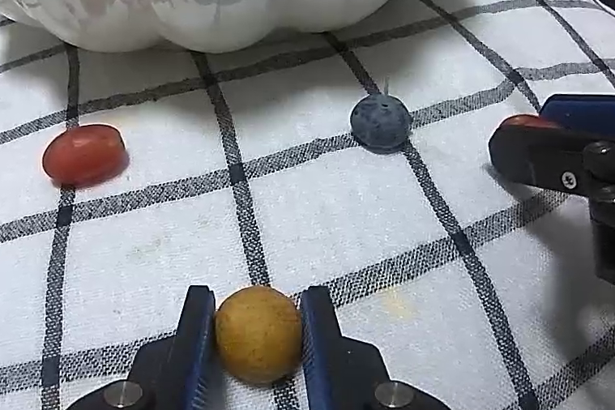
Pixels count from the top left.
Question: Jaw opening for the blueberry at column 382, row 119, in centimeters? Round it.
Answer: ~2 centimeters

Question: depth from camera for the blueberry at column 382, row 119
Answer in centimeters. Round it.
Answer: ~16 centimeters

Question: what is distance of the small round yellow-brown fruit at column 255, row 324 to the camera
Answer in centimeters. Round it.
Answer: ~11 centimeters

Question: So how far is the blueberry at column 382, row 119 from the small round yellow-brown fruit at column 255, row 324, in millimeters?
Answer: ~87 millimeters

